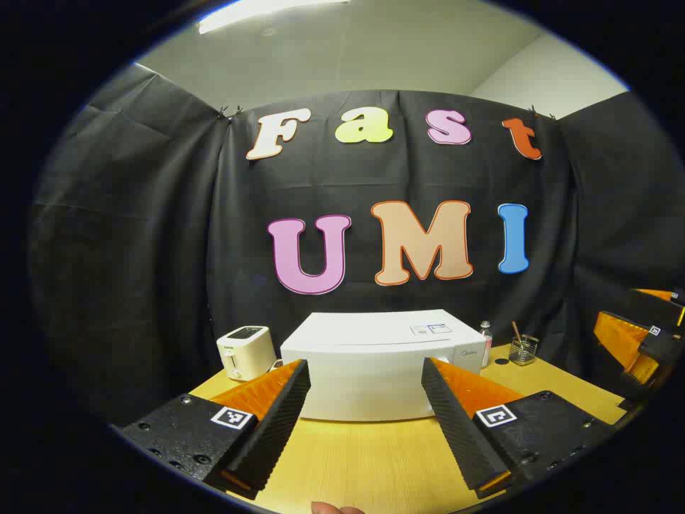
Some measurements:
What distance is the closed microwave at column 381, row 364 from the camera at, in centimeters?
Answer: 36.2 cm
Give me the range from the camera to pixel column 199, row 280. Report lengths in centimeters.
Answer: 83.3 cm
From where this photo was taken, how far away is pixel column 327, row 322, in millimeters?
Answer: 551 mm
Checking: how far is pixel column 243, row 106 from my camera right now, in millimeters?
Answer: 907 mm
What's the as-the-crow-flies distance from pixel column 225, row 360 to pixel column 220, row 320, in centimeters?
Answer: 33.0 cm
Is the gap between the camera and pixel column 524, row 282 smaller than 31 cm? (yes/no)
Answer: no
